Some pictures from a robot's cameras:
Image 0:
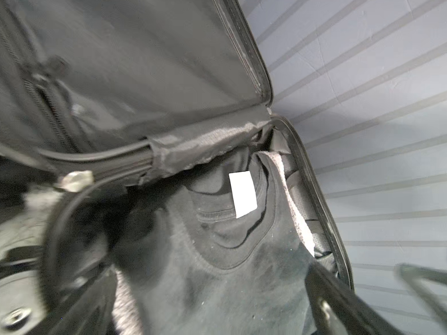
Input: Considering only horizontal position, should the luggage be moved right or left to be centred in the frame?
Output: Right
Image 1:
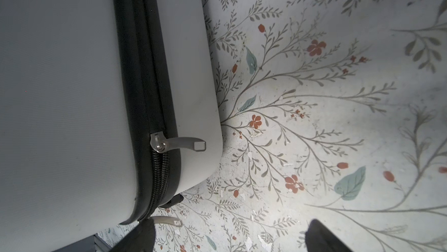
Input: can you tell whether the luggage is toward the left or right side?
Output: Left
